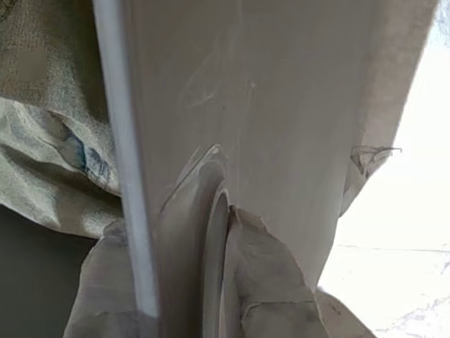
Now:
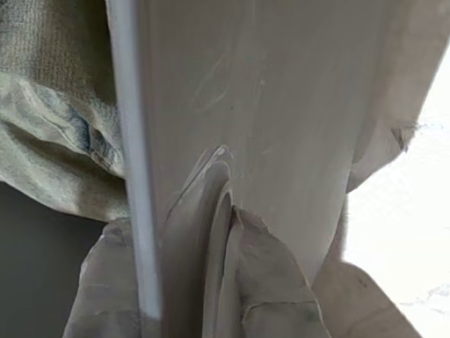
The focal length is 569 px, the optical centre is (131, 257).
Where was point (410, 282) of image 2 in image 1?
[384, 307]
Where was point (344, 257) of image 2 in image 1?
[319, 283]
